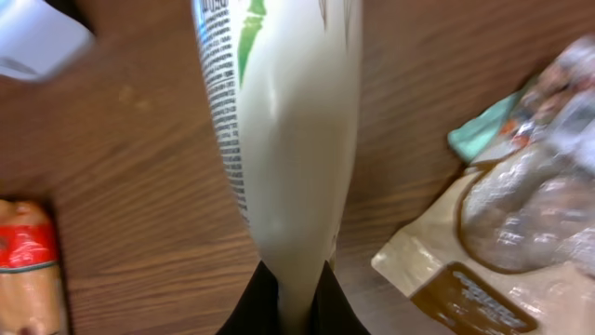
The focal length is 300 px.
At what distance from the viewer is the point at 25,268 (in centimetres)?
30.2

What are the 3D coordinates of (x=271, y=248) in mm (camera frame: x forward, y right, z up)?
(73, -6, -20)

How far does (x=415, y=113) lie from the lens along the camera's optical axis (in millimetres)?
263

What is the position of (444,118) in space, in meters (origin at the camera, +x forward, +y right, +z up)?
(0.260, 0.130, 0.041)

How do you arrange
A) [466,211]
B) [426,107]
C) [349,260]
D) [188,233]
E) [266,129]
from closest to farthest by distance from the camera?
[266,129]
[466,211]
[426,107]
[349,260]
[188,233]

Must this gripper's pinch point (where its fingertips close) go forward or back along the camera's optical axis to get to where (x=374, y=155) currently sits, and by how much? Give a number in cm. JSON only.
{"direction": "forward", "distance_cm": 17.6}

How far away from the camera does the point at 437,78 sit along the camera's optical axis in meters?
0.258

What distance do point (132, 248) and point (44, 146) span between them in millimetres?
146

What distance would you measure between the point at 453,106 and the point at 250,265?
238 mm

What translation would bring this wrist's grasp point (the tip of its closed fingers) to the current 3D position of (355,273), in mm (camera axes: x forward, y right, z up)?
(188, 57, -66)

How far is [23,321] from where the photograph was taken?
30.7cm

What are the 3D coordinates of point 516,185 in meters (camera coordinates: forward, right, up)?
(0.229, 0.170, -0.015)

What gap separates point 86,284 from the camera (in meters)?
0.328

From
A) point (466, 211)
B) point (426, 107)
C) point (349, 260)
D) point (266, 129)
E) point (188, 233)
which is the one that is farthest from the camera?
point (188, 233)

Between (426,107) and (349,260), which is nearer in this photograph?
(426,107)

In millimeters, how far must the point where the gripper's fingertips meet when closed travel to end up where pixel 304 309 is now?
23

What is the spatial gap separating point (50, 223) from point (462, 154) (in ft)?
1.353

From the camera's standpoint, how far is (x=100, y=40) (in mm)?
301

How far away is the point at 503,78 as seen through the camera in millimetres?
251

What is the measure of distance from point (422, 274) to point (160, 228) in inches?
10.00

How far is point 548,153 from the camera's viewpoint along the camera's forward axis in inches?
8.75

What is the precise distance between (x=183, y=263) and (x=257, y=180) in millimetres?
276

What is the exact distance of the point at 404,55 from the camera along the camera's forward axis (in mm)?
260

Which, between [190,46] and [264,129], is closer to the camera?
[264,129]

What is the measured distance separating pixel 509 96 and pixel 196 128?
0.915 feet

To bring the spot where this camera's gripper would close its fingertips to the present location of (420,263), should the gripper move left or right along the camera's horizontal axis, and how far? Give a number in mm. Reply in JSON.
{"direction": "right", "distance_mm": 107}
